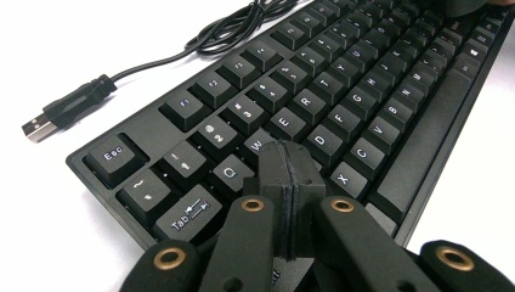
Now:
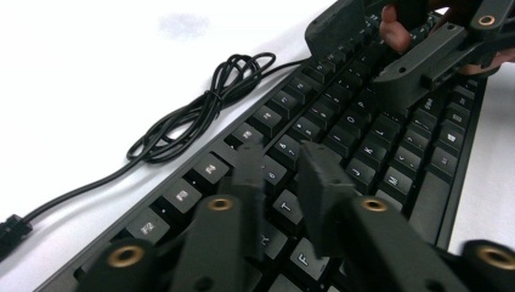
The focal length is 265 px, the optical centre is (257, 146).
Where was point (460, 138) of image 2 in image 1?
[484, 52]
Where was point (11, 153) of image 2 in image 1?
[89, 40]
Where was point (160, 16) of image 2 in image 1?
out of view
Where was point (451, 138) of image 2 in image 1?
[474, 53]
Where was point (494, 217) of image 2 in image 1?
[507, 122]
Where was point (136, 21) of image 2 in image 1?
out of view
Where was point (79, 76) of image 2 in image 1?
out of view
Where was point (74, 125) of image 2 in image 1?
[136, 24]
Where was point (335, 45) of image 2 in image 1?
out of view
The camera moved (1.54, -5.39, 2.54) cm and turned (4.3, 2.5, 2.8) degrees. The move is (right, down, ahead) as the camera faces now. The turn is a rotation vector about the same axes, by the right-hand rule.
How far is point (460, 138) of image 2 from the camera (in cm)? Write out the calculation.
Same point in image 1: (484, 52)
Lens distortion: small
Corrected for the turn = (484, 52) rotated by (-4.3, -2.5, -2.8) degrees = (456, 67)
Parallax in y = 67 - 138 = -71 px
Pixels from centre = 67 - 146 = -79 px
Depth = (focal length * move down - pixels from centre * move ahead) / parallax = (265 * (-5.39) - (-79) * 2.54) / (-71) = (-1428.35 - (-200.66)) / (-71) = -1227.69 / (-71) = 17.3 cm
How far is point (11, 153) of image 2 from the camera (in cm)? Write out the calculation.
Same point in image 1: (89, 40)
Lens distortion: small
Corrected for the turn = (89, 40) rotated by (-4.3, -2.5, -2.8) degrees = (72, 68)
Parallax in y = 68 - 153 = -85 px
Pixels from centre = 68 - 146 = -78 px
Depth = (focal length * move down - pixels from centre * move ahead) / parallax = (265 * (-5.39) - (-78) * 2.54) / (-85) = (-1428.35 - (-198.12)) / (-85) = -1230.23 / (-85) = 14.5 cm
